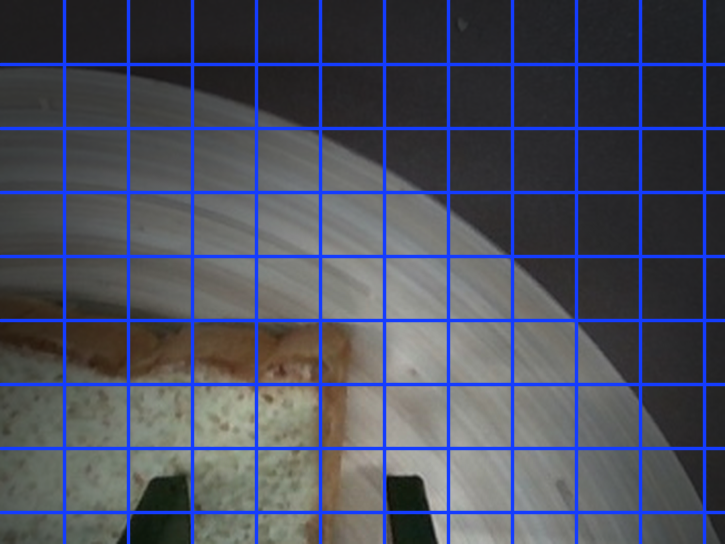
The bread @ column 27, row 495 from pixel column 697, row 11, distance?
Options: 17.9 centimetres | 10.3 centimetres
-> 17.9 centimetres
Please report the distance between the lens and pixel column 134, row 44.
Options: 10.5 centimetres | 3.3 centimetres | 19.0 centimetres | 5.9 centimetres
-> 19.0 centimetres
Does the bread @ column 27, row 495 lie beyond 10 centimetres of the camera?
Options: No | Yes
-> Yes
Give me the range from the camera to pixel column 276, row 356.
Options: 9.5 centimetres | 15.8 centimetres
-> 15.8 centimetres
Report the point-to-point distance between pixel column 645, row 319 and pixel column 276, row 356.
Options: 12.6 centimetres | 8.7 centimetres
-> 8.7 centimetres
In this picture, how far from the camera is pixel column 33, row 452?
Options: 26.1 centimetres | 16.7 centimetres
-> 16.7 centimetres
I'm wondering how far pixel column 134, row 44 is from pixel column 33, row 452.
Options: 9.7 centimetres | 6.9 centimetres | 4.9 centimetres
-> 9.7 centimetres
